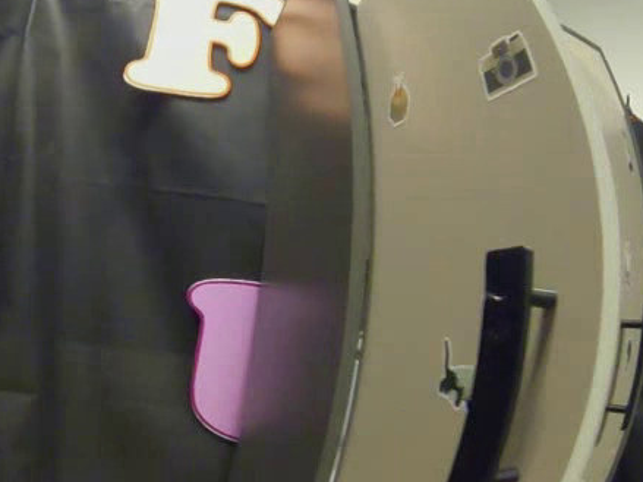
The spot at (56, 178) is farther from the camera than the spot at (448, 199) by twenty-eight centimetres.
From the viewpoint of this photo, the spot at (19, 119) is fifty-six centimetres away.
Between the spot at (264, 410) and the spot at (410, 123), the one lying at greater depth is the spot at (264, 410).
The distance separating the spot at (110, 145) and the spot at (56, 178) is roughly ten centimetres.
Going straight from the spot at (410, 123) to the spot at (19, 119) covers fifty-four centimetres.
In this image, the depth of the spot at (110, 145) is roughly sixty-five centimetres.
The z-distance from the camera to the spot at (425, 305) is thirty-three centimetres.
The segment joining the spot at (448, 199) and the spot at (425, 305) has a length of eight centimetres.
